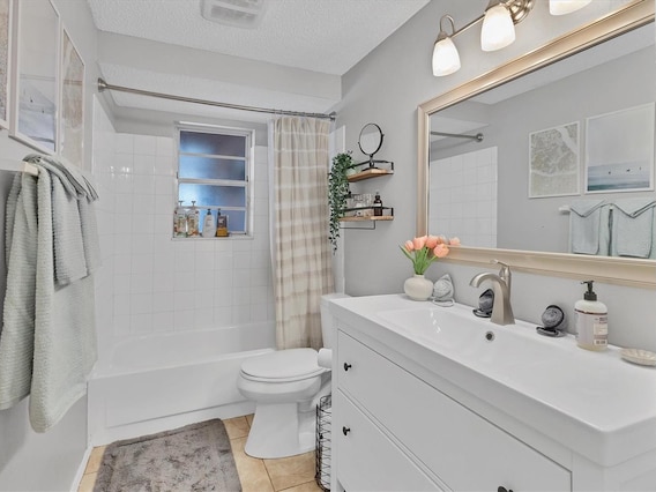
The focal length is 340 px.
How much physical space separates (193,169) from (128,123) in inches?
23.4

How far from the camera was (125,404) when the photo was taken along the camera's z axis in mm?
1937

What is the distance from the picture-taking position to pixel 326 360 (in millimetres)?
1830

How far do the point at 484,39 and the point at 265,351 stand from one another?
2.09m

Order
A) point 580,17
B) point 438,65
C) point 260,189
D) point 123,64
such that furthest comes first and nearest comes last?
point 260,189 > point 123,64 > point 438,65 > point 580,17

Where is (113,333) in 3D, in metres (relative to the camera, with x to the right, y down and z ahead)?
(-1.66, 0.67, 2.55)

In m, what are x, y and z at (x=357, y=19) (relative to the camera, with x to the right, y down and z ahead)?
(0.16, -1.25, 1.88)

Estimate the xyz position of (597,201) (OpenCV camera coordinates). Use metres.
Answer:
(0.82, -0.14, 1.08)

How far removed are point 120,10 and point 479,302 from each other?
2.26 meters

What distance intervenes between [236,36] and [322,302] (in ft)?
5.69

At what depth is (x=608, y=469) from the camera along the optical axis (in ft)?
1.89

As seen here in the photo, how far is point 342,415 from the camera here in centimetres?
140

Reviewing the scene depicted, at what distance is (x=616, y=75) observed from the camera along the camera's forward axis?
104 cm

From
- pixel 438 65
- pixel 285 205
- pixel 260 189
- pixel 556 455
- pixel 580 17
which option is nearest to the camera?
pixel 556 455

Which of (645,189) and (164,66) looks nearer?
(645,189)

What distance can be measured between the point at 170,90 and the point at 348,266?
5.74ft

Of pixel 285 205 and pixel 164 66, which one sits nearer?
pixel 164 66

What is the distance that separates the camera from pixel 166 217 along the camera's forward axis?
277 cm

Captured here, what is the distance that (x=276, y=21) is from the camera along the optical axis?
1.86m

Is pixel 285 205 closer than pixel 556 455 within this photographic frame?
No

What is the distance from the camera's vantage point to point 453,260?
62.7 inches

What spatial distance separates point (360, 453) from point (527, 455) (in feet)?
2.38

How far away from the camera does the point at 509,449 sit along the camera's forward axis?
0.73 metres
